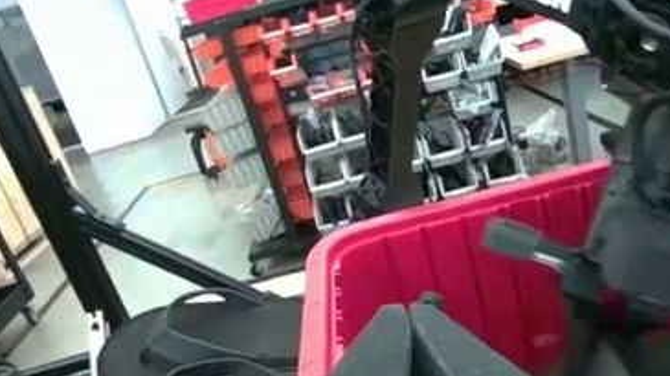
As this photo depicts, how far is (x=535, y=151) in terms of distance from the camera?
307.1 centimetres

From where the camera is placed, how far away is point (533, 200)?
462 mm

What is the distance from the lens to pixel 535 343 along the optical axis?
1.665 ft

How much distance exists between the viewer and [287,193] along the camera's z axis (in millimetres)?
2933

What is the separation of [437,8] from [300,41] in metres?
2.04

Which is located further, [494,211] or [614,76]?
[494,211]

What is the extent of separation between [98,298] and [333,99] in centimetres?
179.7

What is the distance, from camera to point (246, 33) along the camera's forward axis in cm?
259.2

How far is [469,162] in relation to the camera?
97.54 inches

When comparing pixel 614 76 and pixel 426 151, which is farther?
pixel 426 151

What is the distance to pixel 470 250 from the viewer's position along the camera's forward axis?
479 mm

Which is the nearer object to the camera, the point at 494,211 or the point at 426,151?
the point at 494,211

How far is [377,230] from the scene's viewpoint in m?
0.48

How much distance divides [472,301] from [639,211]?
180 mm

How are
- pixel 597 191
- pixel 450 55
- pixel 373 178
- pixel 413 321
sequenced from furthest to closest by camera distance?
pixel 450 55 → pixel 373 178 → pixel 597 191 → pixel 413 321

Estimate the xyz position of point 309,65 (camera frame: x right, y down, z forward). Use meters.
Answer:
(-0.106, -0.508, 2.522)

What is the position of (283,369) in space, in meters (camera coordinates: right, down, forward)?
(-0.058, 0.205, 0.659)

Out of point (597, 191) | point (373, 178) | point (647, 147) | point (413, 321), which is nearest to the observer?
point (413, 321)

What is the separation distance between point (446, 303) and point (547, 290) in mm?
85

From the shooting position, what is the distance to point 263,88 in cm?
270.8

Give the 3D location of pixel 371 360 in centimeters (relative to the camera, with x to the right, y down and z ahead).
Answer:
(0.5, 2.3, 7.7)

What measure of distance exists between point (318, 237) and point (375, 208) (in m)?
2.33

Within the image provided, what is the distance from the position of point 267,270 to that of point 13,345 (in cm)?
141.6
